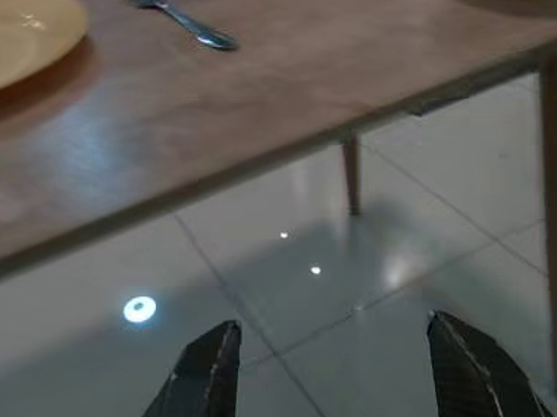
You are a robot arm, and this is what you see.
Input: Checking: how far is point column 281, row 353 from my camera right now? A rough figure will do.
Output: Roughly 104 cm
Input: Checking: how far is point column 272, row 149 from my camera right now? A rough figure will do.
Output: Roughly 31 cm
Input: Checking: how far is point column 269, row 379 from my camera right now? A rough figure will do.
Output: Roughly 100 cm
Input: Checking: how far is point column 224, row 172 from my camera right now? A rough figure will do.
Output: Roughly 30 cm
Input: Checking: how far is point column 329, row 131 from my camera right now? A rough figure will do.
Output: Roughly 32 cm
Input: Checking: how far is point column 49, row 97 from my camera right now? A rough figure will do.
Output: Roughly 37 cm
